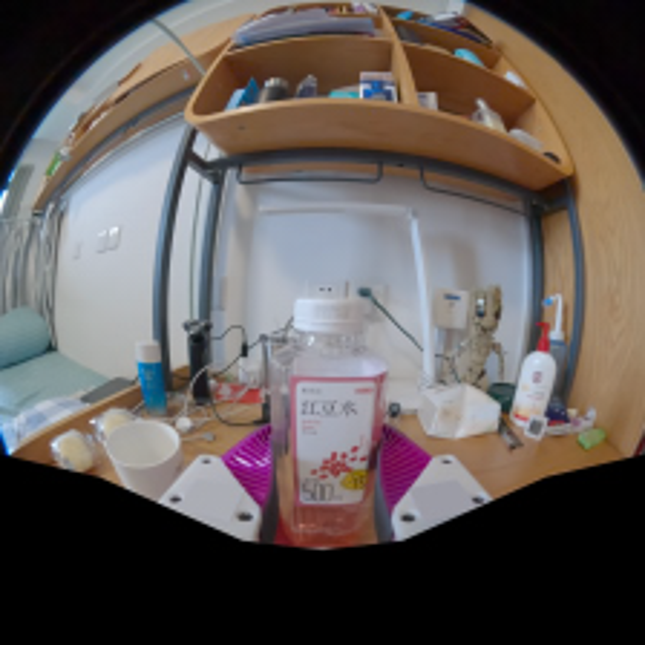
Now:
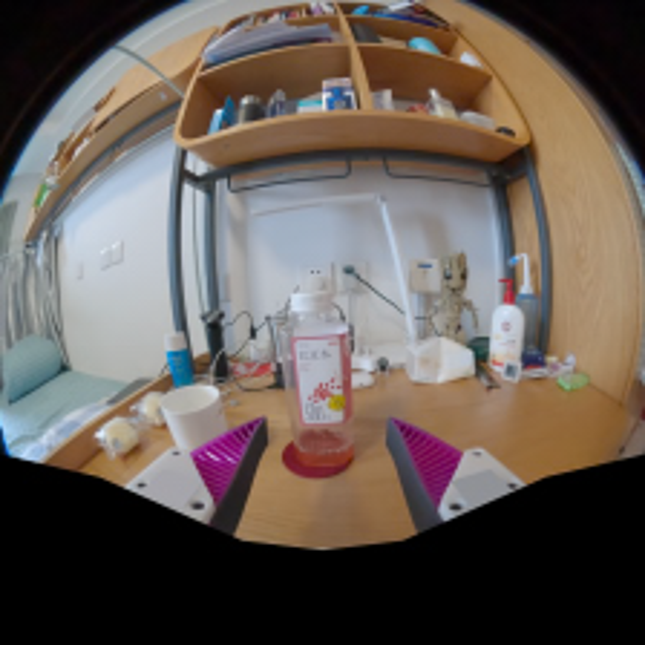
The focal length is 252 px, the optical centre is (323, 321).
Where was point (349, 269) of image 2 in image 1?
[366, 291]
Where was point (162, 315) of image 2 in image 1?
[150, 313]
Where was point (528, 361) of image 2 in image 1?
[553, 416]
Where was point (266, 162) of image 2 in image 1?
[285, 154]
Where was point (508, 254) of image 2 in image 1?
[537, 293]
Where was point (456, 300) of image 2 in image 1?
[485, 342]
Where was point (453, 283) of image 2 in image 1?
[485, 322]
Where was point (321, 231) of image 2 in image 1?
[337, 243]
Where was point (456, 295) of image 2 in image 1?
[486, 336]
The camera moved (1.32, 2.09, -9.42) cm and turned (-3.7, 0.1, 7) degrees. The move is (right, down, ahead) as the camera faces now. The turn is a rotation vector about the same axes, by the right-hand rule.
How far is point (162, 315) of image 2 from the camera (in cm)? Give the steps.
Same point in image 1: (150, 313)
Lens distortion: too large to triangulate
Depth by eye ≈ 71.7 cm
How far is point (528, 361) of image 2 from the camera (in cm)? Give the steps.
Same point in image 1: (553, 416)
Lens distortion: too large to triangulate
Depth by eye ≈ 39.8 cm
